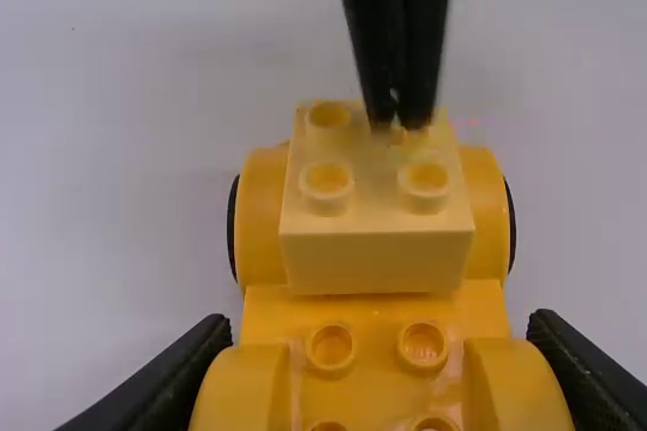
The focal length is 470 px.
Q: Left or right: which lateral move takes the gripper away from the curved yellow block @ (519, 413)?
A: left
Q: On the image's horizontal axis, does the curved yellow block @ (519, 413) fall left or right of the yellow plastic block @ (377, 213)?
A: right
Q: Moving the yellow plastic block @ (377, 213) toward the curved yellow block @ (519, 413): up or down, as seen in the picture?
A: down
